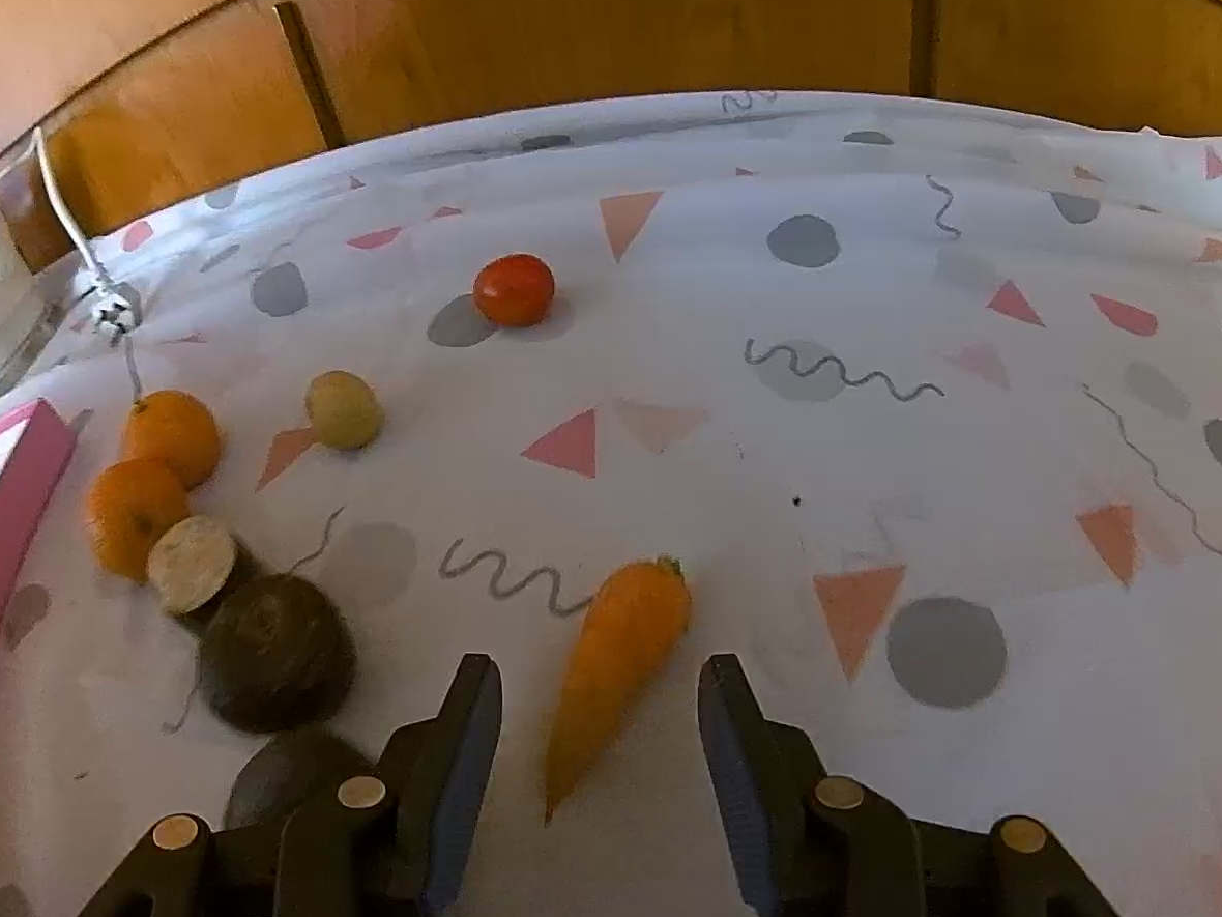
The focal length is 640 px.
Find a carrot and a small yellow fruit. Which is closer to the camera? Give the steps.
Carrot: pixel (638, 617), depth ≈ 13.5 cm
Small yellow fruit: pixel (344, 410), depth ≈ 19.2 cm
Comparison: 13.5 < 19.2
Closer to the camera: carrot
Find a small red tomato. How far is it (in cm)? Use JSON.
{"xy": [517, 284], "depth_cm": 22.2}
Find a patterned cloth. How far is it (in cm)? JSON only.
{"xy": [1000, 429], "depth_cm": 17.0}
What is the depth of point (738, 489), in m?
0.17
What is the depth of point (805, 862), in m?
0.07
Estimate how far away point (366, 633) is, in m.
0.16
